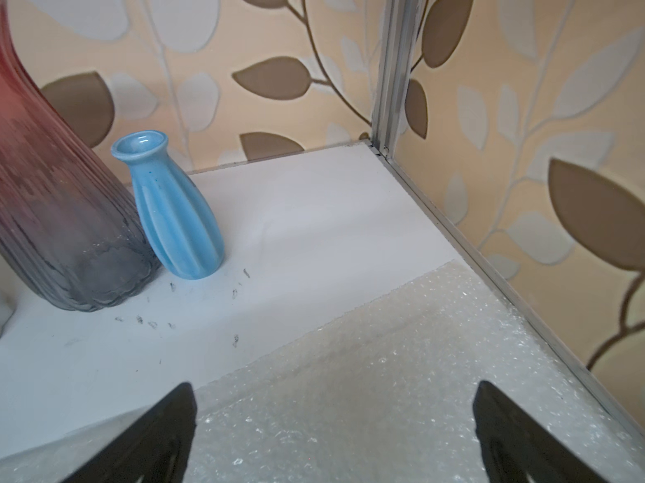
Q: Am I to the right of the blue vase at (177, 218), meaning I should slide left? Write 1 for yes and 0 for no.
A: 1
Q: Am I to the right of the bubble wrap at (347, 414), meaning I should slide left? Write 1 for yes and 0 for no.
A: 0
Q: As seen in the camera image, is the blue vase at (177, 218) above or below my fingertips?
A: above
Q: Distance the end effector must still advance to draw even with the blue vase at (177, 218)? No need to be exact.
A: 15 cm
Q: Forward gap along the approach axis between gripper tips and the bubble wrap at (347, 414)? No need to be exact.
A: 7 cm
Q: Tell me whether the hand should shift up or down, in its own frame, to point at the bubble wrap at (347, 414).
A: down
